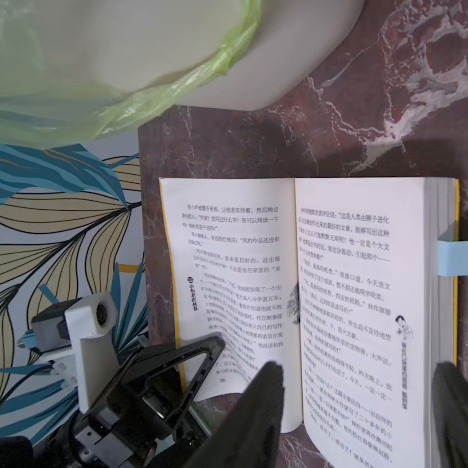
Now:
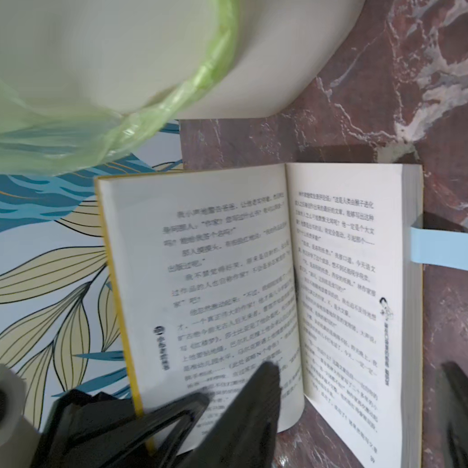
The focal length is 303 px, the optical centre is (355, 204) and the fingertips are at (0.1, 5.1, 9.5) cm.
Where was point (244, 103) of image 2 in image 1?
[236, 95]
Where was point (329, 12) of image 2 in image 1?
[332, 20]
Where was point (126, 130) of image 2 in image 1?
[127, 109]
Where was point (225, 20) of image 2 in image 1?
[252, 13]
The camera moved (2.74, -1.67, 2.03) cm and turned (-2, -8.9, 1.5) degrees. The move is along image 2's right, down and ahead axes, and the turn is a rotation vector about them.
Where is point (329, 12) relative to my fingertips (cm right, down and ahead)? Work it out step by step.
Same point in image 1: (332, 20)
Lens distortion: small
With the camera's turn undone = (332, 20) rotated by (2, 8.9, -1.5) degrees = (374, 5)
Shift in x = 374 - 329 = 45 px
Pixels from centre = 374 - 355 = 19 px
Depth = (focal length × move right - pixels from centre × move ahead) / shift = (303 × 2.74 - 19 × 2.03) / 45 = (830.22 - 38.57) / 45 = 791.65 / 45 = 17.6 cm
Right of the camera ≈ -1.5 cm
Down from the camera ≈ -10.3 cm
Offset = (right, down, depth) - fingertips = (-1.5, -10.3, 17.6) - (0.1, 5.1, 9.5) = (-1.6, -15.4, 8.1) cm
Would the fingertips close on that exact spot? no
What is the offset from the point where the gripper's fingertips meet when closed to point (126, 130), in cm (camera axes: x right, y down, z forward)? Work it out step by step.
Same point in image 1: (127, 109)
Lens distortion: small
With the camera's turn undone = (127, 109) rotated by (2, 8.9, -1.5) degrees = (189, 112)
Shift in x = 189 - 126 = 63 px
Pixels from centre = 189 - 355 = -166 px
Depth = (focal length × move right - pixels from centre × move ahead) / shift = (303 × 2.74 - (-166) × 2.03) / 63 = (830.22 - (-336.98)) / 63 = 1167.2 / 63 = 18.5 cm
Right of the camera ≈ -14.0 cm
Down from the camera ≈ -4.2 cm
Offset = (right, down, depth) - fingertips = (-14.0, -4.2, 18.5) - (0.1, 5.1, 9.5) = (-14.1, -9.3, 9.0) cm
Would the fingertips close on that exact spot? no
